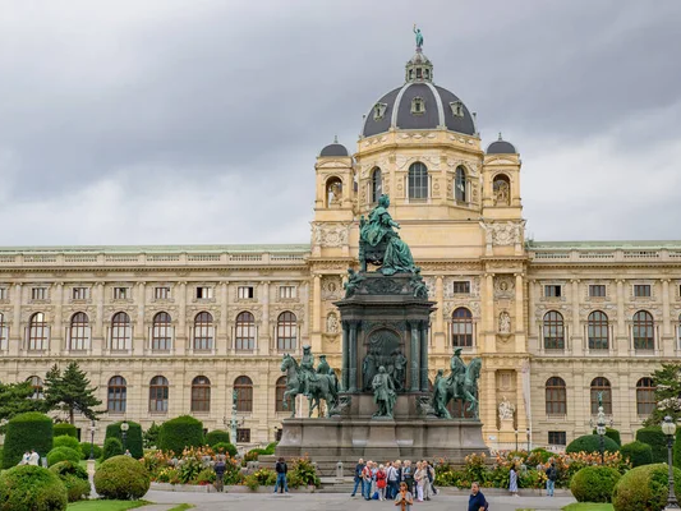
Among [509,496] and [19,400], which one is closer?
[509,496]

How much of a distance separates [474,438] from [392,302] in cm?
621

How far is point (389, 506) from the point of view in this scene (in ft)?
108

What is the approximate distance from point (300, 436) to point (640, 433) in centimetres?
2431

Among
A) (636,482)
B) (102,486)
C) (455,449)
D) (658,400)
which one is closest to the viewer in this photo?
(636,482)

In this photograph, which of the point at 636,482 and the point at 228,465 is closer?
the point at 636,482

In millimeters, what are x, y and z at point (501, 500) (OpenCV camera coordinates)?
(5448, 8281, 36409)

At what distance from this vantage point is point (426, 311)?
4301 centimetres

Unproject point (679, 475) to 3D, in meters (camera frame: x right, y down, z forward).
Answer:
(9.10, 5.93, 28.90)

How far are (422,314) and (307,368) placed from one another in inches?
203

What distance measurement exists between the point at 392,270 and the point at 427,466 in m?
9.86

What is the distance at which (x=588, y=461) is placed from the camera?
41.5 meters

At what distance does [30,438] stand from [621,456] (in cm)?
2722

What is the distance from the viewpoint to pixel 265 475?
127ft

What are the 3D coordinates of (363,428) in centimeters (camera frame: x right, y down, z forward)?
(89, 669, 4159)

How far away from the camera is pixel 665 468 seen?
28.8 m

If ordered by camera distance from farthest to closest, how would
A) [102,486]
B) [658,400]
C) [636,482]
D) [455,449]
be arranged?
[658,400] → [455,449] → [102,486] → [636,482]

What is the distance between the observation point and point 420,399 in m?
42.4

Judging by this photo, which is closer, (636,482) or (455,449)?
(636,482)

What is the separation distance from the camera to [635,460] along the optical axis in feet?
156

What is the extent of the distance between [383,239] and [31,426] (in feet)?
65.3

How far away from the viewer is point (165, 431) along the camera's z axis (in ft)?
198

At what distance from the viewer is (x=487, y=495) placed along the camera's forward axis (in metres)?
37.8
